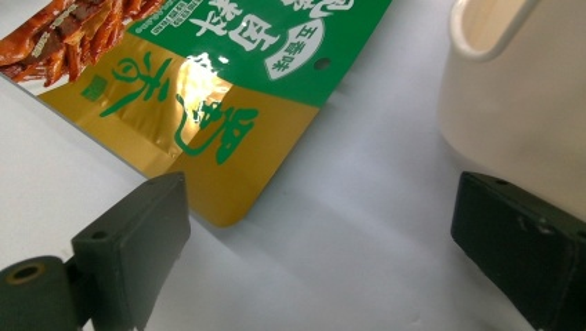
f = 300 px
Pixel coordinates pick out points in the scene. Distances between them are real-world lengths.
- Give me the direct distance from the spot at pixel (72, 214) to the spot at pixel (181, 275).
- 2.6 inches
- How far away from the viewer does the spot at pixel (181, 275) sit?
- 4.7 inches
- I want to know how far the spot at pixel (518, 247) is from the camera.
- 2.6 inches
